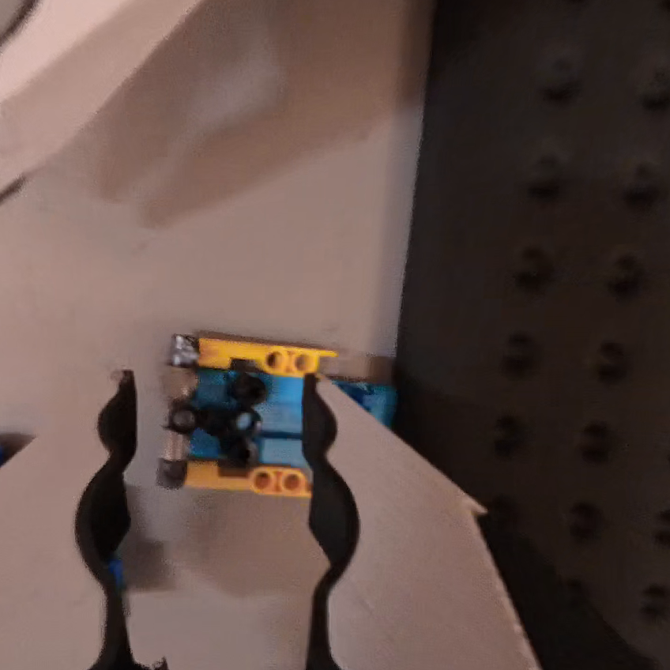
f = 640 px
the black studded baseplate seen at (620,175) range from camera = 17.7 cm
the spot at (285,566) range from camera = 17.9 cm
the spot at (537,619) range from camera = 7.7 cm
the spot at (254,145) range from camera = 17.6 cm
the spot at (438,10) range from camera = 18.4 cm
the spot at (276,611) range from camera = 17.8 cm
